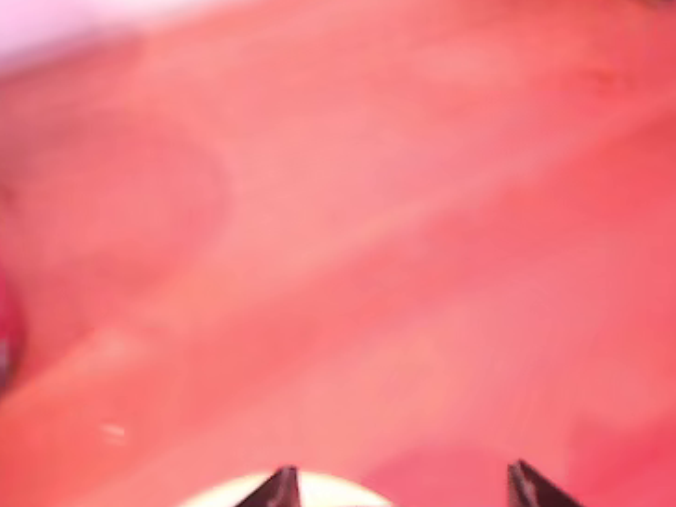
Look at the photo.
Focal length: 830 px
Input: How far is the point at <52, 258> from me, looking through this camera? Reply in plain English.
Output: From where the picture was taken, the point at <52, 258> is about 33.8cm away.
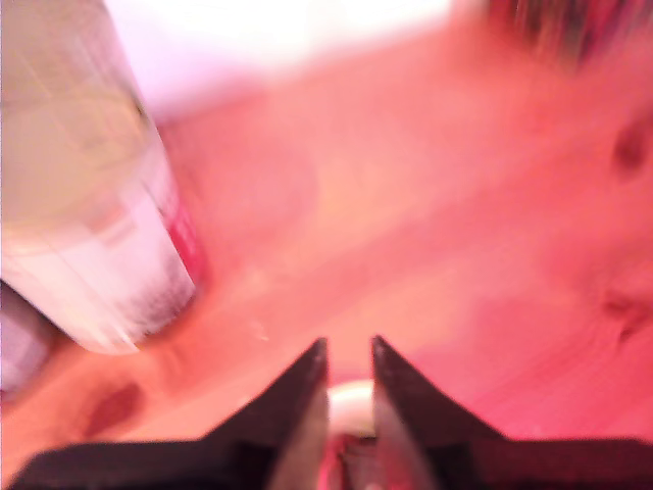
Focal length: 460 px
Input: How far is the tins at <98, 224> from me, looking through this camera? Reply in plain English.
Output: From where the picture was taken, the tins at <98, 224> is about 18.8cm away.
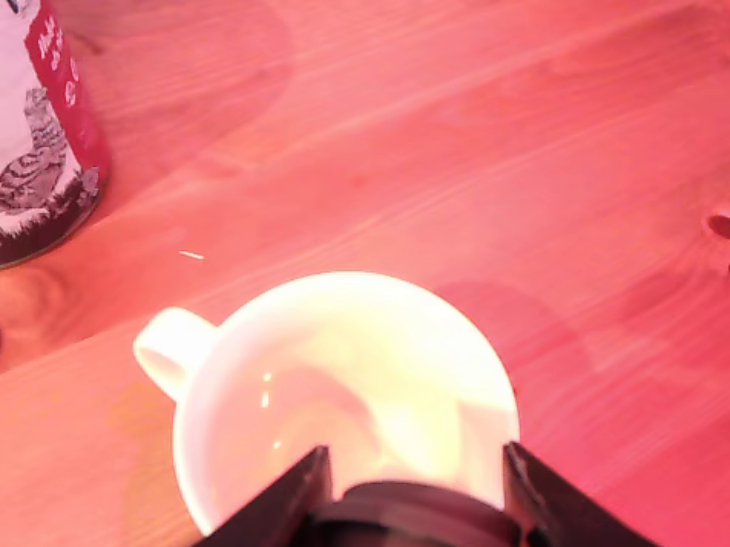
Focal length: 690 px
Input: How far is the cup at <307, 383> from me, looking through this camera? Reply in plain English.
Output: From where the picture was taken, the cup at <307, 383> is about 20.0cm away.
